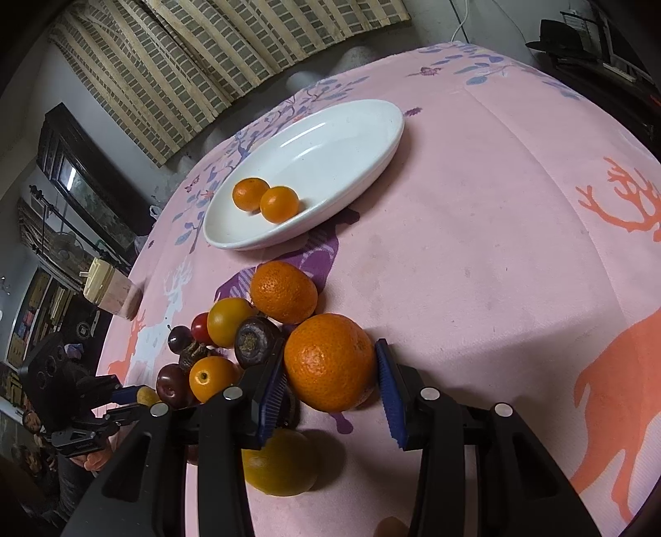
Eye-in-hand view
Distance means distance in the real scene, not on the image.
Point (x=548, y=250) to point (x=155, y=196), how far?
~75.5 in
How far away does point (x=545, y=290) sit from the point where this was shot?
~3.8 in
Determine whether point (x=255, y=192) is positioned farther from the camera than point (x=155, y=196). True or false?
false
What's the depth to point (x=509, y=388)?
~3.4 in
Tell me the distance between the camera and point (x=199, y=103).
~30.3 in
